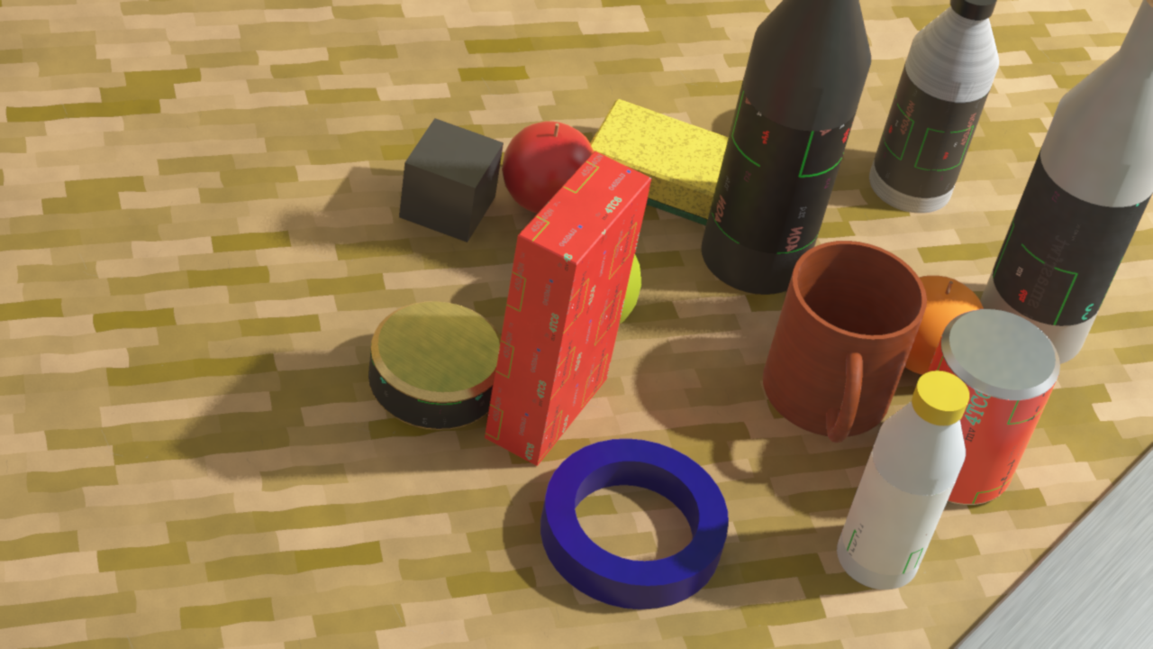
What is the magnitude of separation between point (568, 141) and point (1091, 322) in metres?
0.373

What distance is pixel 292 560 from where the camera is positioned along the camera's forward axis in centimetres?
124.1

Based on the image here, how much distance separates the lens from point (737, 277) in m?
1.440

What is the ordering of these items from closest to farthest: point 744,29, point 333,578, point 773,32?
point 333,578 → point 773,32 → point 744,29

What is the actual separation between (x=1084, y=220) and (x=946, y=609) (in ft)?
0.867

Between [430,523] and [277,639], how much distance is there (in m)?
0.124

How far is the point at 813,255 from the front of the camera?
4.426 ft

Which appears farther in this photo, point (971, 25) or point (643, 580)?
point (971, 25)

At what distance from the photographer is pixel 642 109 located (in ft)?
4.969

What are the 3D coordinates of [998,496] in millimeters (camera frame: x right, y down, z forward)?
(268, 109, 1345)

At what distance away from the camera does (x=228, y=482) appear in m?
1.274

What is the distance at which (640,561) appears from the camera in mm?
1246

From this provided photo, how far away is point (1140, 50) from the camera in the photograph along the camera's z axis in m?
1.271

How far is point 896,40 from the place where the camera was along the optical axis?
1663 millimetres

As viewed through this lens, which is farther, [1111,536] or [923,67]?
[923,67]

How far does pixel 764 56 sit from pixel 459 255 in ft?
0.839

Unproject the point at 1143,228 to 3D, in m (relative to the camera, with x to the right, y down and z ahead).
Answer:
(0.416, -0.070, 1.549)
